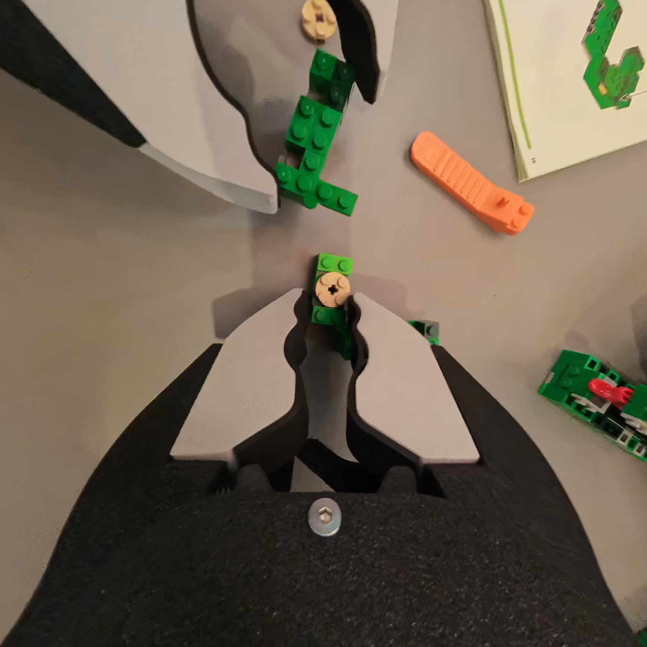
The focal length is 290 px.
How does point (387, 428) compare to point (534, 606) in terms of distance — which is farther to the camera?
point (387, 428)

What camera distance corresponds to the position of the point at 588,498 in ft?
0.646

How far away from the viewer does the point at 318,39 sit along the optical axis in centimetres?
12.8

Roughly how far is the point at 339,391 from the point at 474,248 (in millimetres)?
108

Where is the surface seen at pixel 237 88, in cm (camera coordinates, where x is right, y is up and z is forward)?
(-3.8, 10.5, 12.7)

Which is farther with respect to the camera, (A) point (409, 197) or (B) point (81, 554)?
(A) point (409, 197)

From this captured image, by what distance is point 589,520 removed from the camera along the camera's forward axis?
0.655ft

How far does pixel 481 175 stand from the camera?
0.146 meters

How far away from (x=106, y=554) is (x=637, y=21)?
30.7cm

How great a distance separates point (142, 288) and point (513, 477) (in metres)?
0.149

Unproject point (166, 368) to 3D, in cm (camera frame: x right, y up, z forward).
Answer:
(-7.4, -2.1, 14.0)

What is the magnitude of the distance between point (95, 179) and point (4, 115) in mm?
37

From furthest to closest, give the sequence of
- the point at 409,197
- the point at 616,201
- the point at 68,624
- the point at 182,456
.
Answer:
the point at 616,201 → the point at 409,197 → the point at 182,456 → the point at 68,624

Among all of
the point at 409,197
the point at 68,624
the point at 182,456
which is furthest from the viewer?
the point at 409,197

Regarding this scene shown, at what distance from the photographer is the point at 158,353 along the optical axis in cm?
13.8

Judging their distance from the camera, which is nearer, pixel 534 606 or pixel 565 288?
pixel 534 606

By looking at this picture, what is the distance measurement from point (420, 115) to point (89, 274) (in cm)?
17.3

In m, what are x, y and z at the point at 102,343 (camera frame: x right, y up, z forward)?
(-0.100, -0.009, 0.134)

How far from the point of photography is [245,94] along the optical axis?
0.419ft

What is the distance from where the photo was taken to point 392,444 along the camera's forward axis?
66 millimetres

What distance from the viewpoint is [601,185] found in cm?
16.4

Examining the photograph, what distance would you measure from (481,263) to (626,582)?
26.7 centimetres

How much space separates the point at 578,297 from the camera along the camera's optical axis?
0.566 feet
